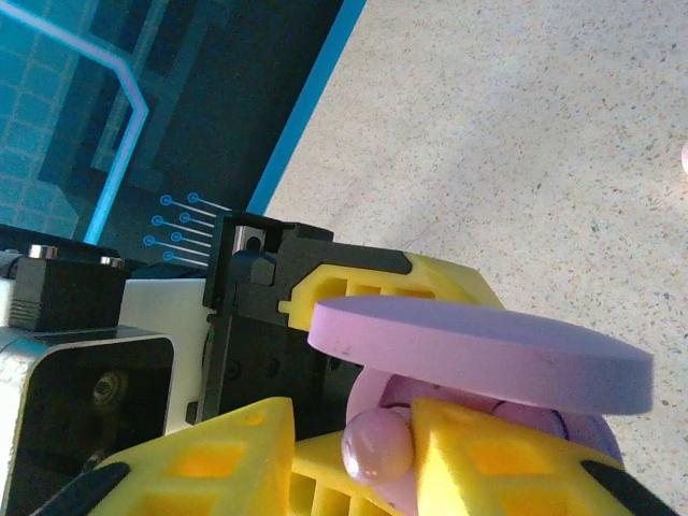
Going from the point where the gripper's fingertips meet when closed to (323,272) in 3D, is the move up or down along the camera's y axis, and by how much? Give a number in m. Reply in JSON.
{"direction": "up", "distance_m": 0.032}

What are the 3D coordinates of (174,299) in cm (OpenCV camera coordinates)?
(-5.5, 1.2, 13.5)

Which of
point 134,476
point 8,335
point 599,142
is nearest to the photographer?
point 134,476

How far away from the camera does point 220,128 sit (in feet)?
2.20

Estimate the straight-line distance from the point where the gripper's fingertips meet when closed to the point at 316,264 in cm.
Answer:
4.2

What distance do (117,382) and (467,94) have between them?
463 mm

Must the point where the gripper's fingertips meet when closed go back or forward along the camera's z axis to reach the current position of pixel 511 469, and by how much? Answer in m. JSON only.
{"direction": "back", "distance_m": 0.022}

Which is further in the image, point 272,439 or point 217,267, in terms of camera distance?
point 217,267

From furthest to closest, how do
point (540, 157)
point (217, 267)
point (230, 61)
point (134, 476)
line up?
point (230, 61)
point (540, 157)
point (217, 267)
point (134, 476)

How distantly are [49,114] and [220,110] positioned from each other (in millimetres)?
227

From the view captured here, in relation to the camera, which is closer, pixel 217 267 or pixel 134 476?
pixel 134 476

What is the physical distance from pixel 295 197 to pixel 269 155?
142 millimetres

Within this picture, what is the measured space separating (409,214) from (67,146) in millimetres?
469

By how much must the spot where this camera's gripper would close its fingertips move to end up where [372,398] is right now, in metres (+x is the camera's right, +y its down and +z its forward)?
(0.005, -0.001, 0.010)

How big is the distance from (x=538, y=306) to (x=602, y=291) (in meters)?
0.05

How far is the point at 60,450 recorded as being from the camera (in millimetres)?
84

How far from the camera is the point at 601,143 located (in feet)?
1.16

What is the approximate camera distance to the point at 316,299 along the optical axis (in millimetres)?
117

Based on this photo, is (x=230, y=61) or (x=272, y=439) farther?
(x=230, y=61)

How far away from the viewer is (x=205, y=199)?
70.9 cm

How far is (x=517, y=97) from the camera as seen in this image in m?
0.42

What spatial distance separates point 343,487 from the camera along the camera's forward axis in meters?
0.11

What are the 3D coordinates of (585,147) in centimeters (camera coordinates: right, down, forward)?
(20.8, -9.9, 36.1)

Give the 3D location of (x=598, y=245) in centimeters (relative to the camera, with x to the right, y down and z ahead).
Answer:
(20.5, -1.4, 33.8)

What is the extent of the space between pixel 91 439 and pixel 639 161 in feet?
1.29

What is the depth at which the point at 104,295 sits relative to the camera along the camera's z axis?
0.10 metres

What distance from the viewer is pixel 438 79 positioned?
49.5cm
